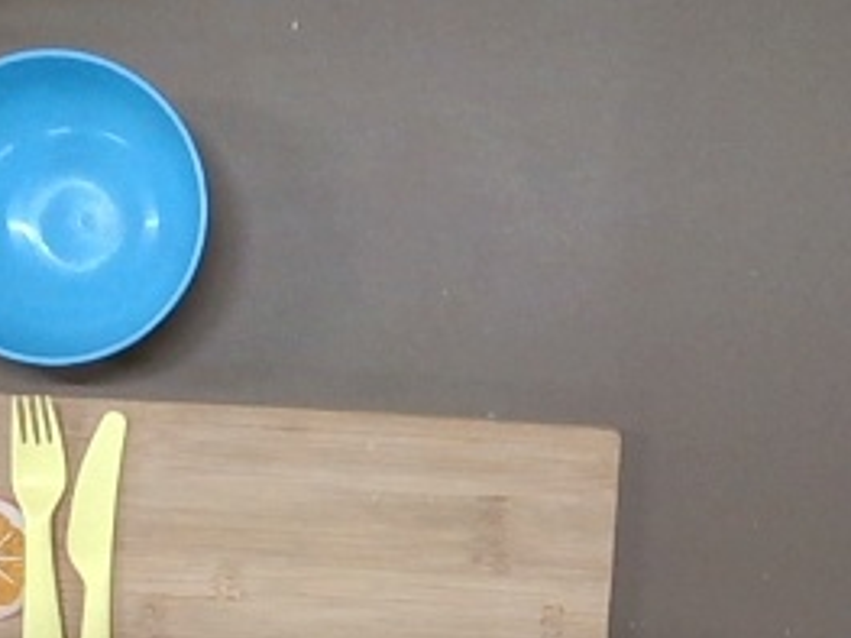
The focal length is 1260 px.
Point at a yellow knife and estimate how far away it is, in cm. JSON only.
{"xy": [92, 519], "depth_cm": 58.3}
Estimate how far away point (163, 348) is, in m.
0.592
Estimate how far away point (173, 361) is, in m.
0.593
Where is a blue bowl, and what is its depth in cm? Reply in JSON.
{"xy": [56, 212], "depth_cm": 57.4}
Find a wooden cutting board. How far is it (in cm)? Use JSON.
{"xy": [357, 610], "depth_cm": 58.7}
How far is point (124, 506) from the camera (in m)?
0.586
